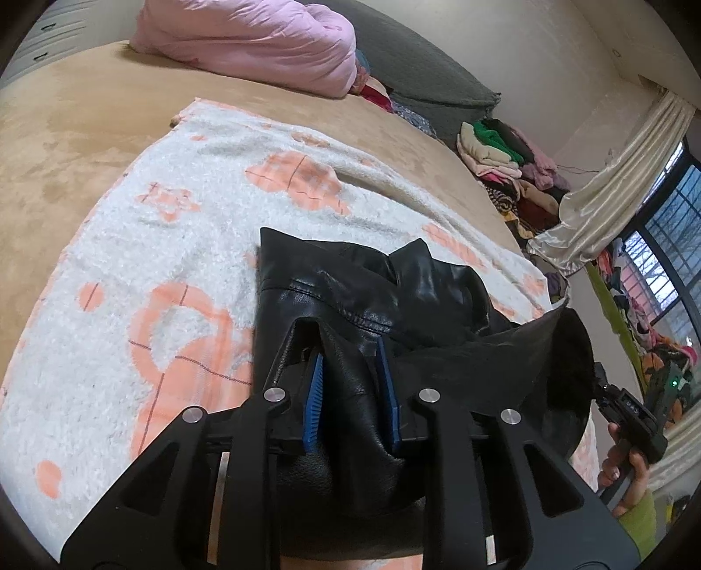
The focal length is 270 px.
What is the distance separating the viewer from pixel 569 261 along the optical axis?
1.488m

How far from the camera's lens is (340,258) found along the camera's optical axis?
8.54 inches

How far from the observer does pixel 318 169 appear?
0.330 m

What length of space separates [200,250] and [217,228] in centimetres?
3.2

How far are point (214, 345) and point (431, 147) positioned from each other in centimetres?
135.7

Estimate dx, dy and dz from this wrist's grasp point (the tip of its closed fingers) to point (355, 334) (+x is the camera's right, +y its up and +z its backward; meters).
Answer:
(0.003, -0.003, -0.048)

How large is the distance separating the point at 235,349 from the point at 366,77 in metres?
1.385

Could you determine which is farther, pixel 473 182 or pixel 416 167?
pixel 473 182

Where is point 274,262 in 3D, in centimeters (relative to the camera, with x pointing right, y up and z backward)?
(-5.4, 1.1, -18.6)

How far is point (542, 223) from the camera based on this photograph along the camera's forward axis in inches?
62.34

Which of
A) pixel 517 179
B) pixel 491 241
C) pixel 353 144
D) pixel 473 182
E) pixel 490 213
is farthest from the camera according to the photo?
pixel 517 179

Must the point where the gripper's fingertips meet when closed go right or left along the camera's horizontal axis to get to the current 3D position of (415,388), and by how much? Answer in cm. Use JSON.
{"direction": "right", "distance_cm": 2.2}

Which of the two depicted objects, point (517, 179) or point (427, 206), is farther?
point (517, 179)

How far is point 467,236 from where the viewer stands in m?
0.554

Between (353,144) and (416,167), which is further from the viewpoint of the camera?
(416,167)

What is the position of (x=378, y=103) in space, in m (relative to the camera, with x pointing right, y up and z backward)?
(0.159, 0.993, -1.290)

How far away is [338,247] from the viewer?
0.259 m

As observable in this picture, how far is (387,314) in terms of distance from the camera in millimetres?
202

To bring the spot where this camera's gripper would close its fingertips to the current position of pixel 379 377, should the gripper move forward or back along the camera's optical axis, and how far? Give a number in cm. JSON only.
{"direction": "back", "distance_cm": 3.6}

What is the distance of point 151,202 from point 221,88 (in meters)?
0.460

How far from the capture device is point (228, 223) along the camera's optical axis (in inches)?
8.94

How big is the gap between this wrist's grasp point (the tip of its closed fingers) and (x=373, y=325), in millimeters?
62

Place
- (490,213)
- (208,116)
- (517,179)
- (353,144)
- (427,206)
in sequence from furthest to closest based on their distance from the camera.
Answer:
(517,179) > (490,213) > (353,144) > (427,206) > (208,116)

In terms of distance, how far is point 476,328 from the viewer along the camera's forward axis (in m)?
0.315

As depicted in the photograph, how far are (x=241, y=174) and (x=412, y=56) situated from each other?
1804 mm

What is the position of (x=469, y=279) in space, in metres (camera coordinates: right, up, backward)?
(0.178, -0.001, -0.378)

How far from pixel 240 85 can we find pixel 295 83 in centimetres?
21.6
